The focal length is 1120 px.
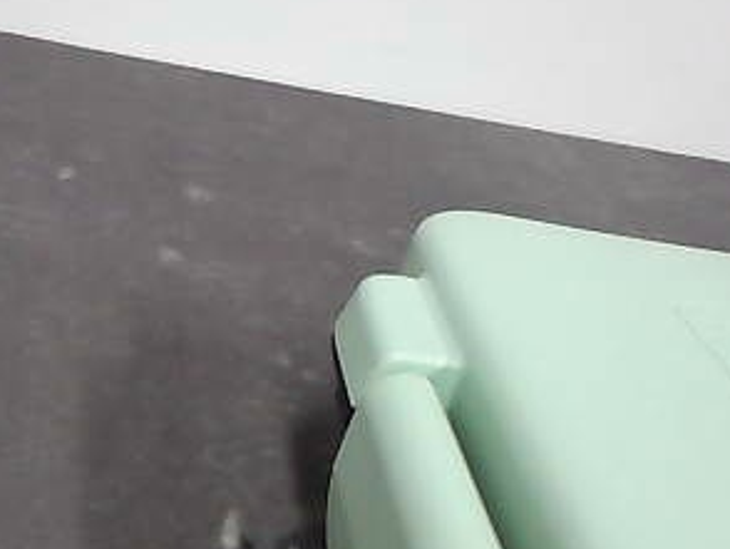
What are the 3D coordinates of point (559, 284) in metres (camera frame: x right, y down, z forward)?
(0.056, 0.003, 0.332)

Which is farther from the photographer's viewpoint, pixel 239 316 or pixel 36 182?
pixel 36 182

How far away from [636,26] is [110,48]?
0.34 m

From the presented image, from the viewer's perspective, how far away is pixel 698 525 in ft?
0.78

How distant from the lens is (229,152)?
596mm

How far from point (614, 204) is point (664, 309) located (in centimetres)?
35.3

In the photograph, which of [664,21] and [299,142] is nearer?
[299,142]

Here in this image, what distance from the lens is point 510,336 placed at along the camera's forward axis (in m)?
0.30

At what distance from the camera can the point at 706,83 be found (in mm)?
789

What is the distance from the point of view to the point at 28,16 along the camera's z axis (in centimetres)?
67.6

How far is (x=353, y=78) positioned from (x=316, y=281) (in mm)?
281

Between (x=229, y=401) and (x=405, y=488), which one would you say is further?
(x=229, y=401)

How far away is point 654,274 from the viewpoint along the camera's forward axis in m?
0.36

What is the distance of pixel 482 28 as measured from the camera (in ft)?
2.42

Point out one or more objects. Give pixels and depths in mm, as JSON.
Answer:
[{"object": "flat mint-green grill plate", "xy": [696, 500], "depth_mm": 247}]

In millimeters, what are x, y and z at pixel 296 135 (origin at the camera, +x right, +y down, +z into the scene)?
(-39, -80, 646)

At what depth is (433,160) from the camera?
2.198ft

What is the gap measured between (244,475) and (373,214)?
0.24 meters
